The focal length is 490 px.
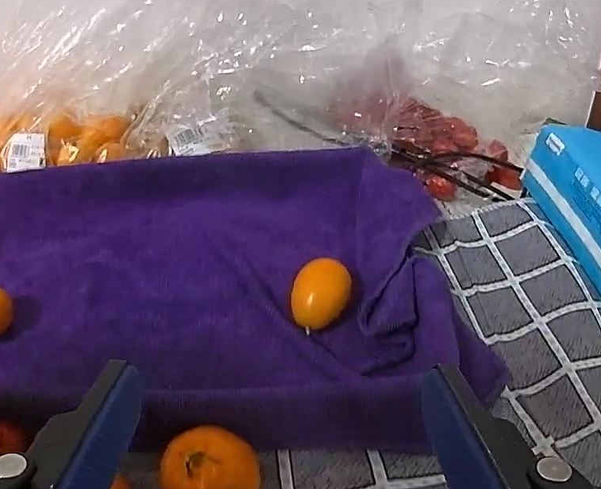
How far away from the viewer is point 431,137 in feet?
1.288

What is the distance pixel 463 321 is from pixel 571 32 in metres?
0.299

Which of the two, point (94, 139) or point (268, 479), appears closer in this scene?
point (268, 479)

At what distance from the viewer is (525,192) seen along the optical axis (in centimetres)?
37.8

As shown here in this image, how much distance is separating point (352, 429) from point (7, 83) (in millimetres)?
402

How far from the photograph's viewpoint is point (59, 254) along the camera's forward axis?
1.037ft

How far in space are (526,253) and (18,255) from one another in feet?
1.184

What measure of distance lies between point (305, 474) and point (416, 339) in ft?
0.291

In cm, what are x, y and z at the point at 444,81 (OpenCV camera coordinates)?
(13.4, -15.0, 42.3)

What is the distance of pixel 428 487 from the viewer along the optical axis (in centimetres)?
19.8

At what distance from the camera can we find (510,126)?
42.0 centimetres

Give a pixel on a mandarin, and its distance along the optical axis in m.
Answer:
(210, 472), 0.176 m

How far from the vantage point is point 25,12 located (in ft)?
1.110

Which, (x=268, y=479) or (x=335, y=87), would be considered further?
(x=335, y=87)

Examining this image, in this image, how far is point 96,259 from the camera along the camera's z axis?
313 millimetres

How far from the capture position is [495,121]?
41.5 centimetres

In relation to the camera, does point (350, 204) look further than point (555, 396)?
Yes

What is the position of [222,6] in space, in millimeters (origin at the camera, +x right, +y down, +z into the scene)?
(-56, -174, 326)
